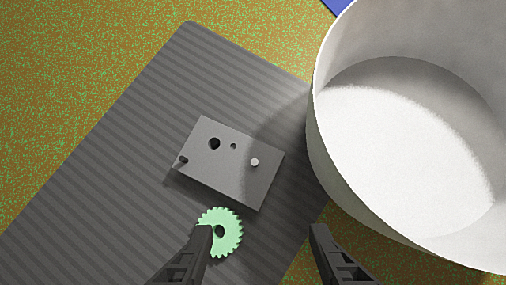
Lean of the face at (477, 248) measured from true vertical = 5 deg
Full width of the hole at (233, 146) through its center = 0.2 inches
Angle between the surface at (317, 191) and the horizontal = 0 deg
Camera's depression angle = 74 deg
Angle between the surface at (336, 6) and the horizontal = 0 deg
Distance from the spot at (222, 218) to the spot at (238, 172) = 1.6 inches
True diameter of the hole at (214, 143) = 0.4 inches
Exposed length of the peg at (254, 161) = 0.3 inches
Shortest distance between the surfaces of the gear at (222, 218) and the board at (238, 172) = 0.4 inches
